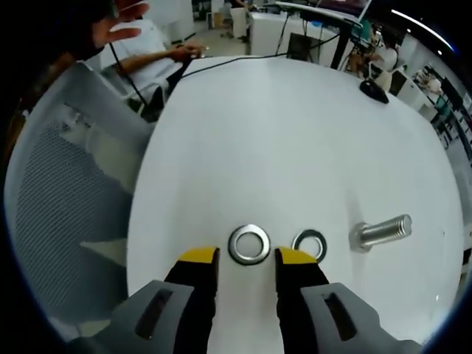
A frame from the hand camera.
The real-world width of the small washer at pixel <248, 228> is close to 3.5 cm.
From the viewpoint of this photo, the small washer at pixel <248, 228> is 12.9 cm away.
